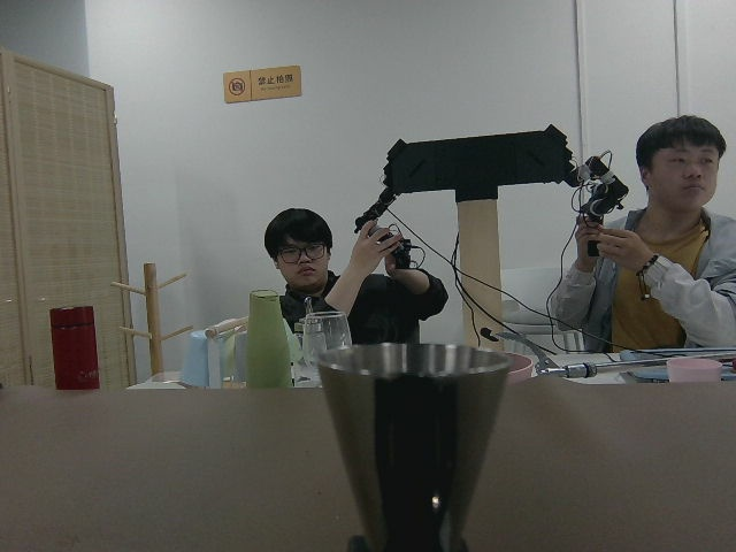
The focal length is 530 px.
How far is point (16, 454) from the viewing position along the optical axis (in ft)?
1.77

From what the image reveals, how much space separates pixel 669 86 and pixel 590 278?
142.2 cm

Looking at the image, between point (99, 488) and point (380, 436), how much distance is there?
1.329 ft

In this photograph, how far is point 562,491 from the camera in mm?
394

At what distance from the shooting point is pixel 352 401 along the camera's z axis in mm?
145

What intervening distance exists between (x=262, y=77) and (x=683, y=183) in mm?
2010

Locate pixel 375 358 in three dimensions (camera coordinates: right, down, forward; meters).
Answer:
(0.003, 0.030, 0.206)

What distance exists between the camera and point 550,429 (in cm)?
52.3

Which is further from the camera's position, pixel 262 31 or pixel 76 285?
pixel 262 31

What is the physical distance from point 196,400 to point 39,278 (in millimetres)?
1221

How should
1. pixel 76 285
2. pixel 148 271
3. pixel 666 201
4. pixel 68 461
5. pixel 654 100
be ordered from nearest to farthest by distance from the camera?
pixel 68 461 < pixel 148 271 < pixel 666 201 < pixel 76 285 < pixel 654 100

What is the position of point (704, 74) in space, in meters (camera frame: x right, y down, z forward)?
(1.490, -0.910, 2.361)

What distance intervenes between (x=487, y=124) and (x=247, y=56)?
1.23m

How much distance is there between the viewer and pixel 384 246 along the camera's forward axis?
1444 mm

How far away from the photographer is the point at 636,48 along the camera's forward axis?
2.40m

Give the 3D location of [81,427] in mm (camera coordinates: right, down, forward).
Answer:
(-336, 173, 624)

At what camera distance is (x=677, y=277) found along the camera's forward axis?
1.27 m

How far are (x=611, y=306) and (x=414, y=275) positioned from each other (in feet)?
1.91

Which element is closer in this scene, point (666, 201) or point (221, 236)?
point (666, 201)

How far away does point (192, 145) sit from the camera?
8.963ft

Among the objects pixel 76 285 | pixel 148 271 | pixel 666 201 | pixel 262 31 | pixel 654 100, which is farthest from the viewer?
pixel 262 31

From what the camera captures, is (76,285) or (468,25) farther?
(468,25)

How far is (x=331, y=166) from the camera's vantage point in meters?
2.64
